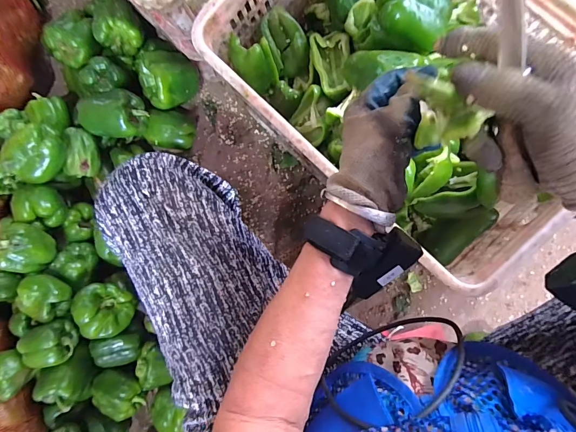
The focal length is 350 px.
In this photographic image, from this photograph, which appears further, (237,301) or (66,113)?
(66,113)

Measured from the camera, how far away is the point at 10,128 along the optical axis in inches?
26.92

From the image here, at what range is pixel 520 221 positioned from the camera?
0.48m

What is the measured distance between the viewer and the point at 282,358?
0.906 feet

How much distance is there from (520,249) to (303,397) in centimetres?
32.2

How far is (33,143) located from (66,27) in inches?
9.31

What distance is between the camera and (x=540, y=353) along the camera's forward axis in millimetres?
313

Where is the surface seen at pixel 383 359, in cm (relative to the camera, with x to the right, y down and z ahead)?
(8.6, 12.9, 31.4)

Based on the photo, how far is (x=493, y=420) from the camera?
0.646 ft

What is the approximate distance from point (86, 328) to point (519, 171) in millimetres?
712

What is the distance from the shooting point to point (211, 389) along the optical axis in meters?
0.34

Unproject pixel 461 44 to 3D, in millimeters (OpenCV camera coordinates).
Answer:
(126, -126, 255)

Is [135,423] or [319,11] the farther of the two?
[135,423]

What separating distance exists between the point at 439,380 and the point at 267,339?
138 millimetres

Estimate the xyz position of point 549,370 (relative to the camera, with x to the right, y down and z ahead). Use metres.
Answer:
(0.223, 0.132, 0.297)

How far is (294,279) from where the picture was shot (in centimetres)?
29.3

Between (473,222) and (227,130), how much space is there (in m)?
0.52

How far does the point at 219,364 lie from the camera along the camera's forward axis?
1.130 ft

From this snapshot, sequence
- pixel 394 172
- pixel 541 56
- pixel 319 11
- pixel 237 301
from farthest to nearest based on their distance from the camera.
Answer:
pixel 319 11, pixel 237 301, pixel 394 172, pixel 541 56

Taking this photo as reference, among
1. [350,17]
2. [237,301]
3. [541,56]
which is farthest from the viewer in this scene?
[350,17]

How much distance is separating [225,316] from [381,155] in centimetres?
22.5

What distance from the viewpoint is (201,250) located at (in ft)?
1.23
